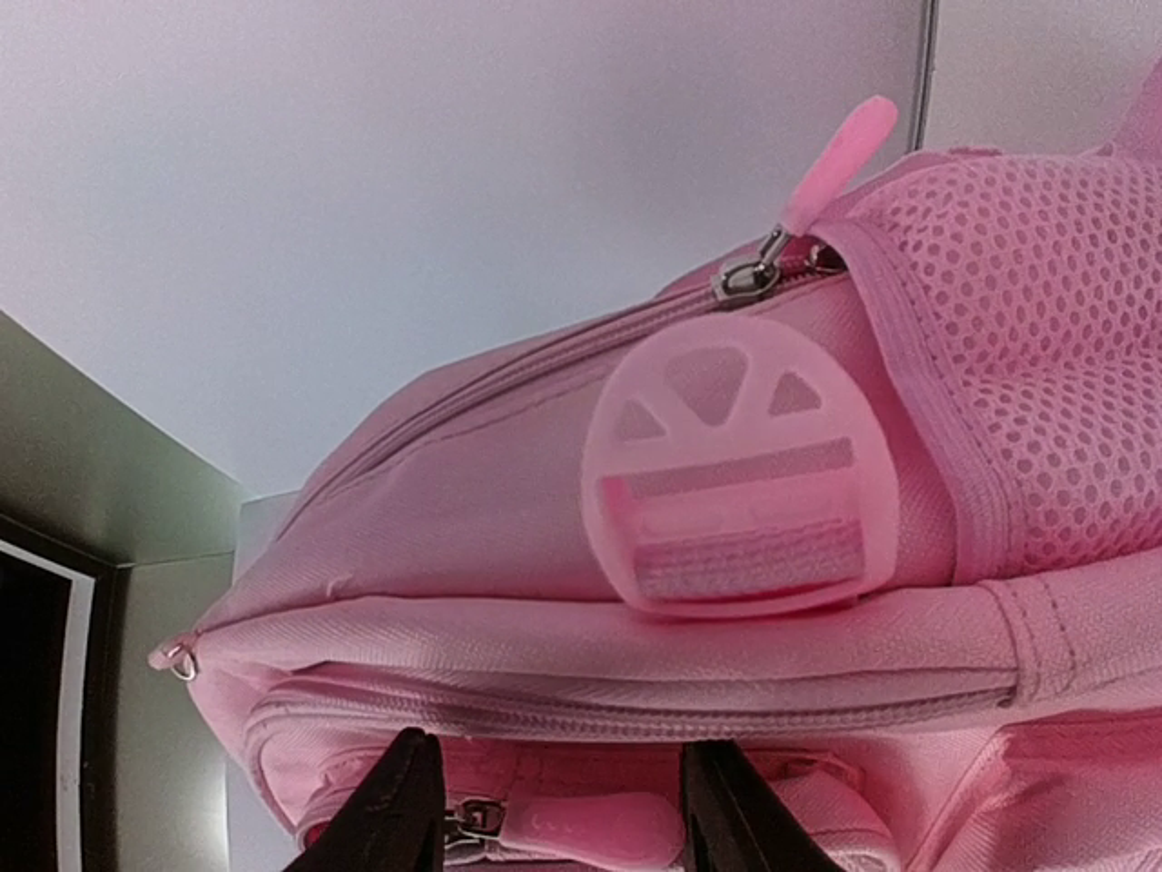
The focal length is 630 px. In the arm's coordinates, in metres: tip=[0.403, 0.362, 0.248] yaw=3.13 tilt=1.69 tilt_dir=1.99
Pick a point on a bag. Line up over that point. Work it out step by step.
Bag: pixel (817, 507)
Spot straight below the gripper: (581, 750)
Gap right in the image ≈ -0.042 m (measured in the arm's xy plane; from this camera angle, the point appears right of the landing spot)
Gap up in the image ≈ -0.014 m (measured in the arm's xy plane; from this camera angle, the point appears above the landing spot)
Image right, in the arm's axes = (cos(yaw), sin(yaw)) = (cos(3.13), sin(3.13)) = (-1.000, 0.012)
Image up, in the arm's axes = (-sin(yaw), cos(yaw)) = (-0.012, -1.000)
Move = gap right × image right + gap up × image up = -0.042 × (-1.000, 0.012) + (-0.014) × (-0.012, -1.000) = (0.042, 0.013) m
Goal = tip + move = (0.403, 0.362) + (0.042, 0.013) = (0.445, 0.375) m
Distance to move = √(0.042² + 0.013²) = 0.044 m
Lined up before the move (within 0.02 m)? 0.044 ≥ 0.02, so no
